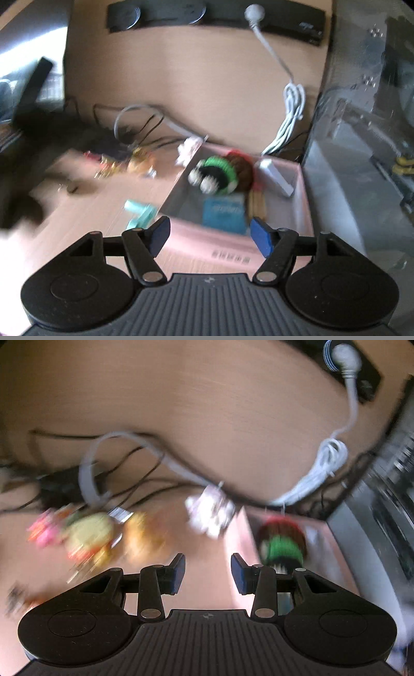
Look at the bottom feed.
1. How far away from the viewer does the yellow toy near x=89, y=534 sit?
The yellow toy near x=89, y=534 sits about 20.0 centimetres away.
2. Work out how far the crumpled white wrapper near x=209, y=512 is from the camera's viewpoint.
About 28.9 centimetres from the camera.
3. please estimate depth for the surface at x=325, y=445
About 29.3 centimetres.
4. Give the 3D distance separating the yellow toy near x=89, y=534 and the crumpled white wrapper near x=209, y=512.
They're about 17.2 centimetres apart.
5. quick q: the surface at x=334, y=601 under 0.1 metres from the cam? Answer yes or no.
yes
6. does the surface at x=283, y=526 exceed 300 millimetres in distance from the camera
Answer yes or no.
no
